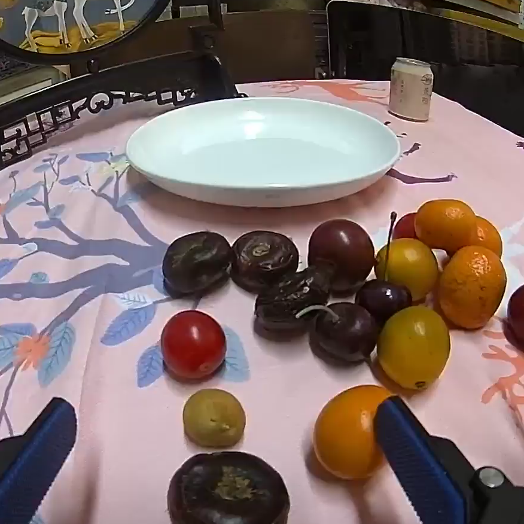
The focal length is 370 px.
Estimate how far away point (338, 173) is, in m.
0.30
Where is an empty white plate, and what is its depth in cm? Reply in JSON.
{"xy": [260, 149], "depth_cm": 35.4}
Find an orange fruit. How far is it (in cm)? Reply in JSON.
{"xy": [347, 433], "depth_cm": 11.6}
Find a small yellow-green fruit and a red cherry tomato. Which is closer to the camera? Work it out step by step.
Small yellow-green fruit: at (213, 416), depth ≈ 13.6 cm
Red cherry tomato: at (192, 344), depth ≈ 16.0 cm
Depths: 13.6 < 16.0
Answer: small yellow-green fruit
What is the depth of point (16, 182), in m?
0.38
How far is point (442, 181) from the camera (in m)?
0.29
